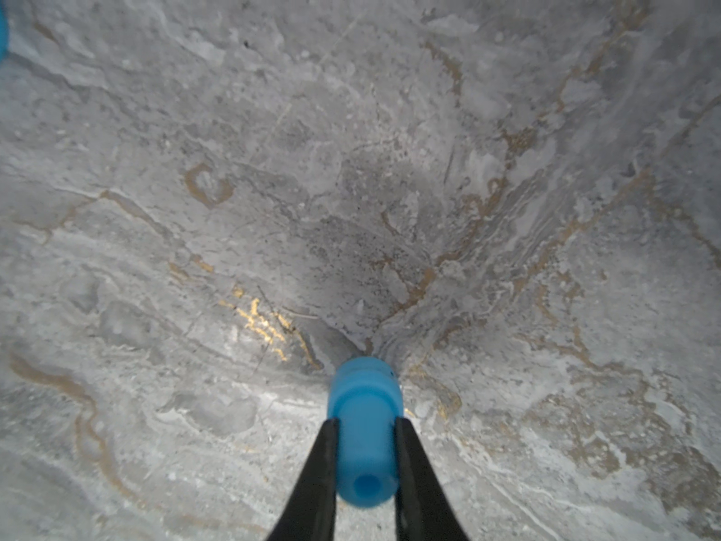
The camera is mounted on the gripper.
[request] Figure out whether the point at x=381, y=419 or the point at x=190, y=418 is nearer the camera.
[reply] The point at x=381, y=419.
[request] The point at x=635, y=374 — depth?
[reply] ~0.109 m.
[request] Please report the distance between the lens and the point at x=562, y=80.
[reply] ~0.084 m.
[request] Distance of the point at x=95, y=368 from camera < 0.045 m? Answer yes or no.
[reply] No.
